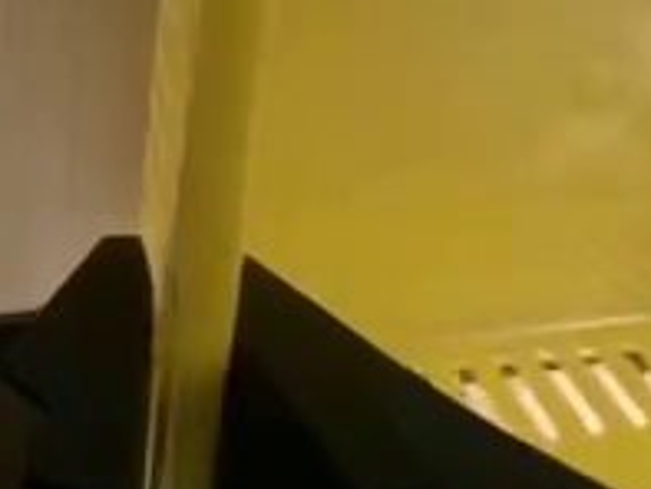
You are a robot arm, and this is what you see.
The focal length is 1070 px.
What's the distance from my viewpoint to the surface at (603, 249)? [cm]
Roughly 22.9 cm.
Is the surface at (305, 341) less than 4.2 cm out from the lens? Answer yes or no.
No.
Camera-to-surface at (636, 285) range? [cm]
Roughly 23.3 cm.
